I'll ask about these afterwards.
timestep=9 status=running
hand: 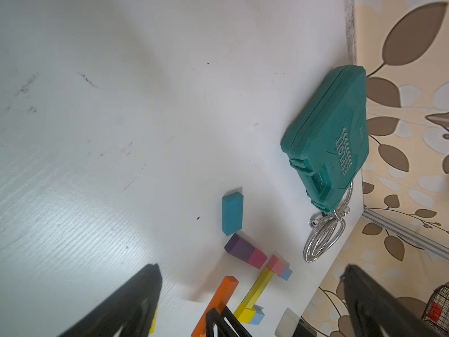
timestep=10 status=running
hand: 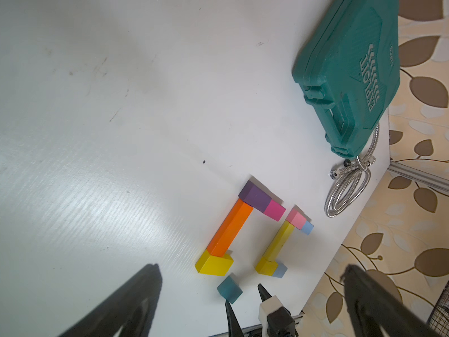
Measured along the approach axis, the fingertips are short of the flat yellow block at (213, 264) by 0.135 m.
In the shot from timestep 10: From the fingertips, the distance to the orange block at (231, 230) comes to 0.202 m.
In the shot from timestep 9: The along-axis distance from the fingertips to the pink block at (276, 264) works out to 0.227 m.
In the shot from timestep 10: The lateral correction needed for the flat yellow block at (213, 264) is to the left.
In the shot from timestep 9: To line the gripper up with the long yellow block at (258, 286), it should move 0.014 m to the right and 0.318 m down.
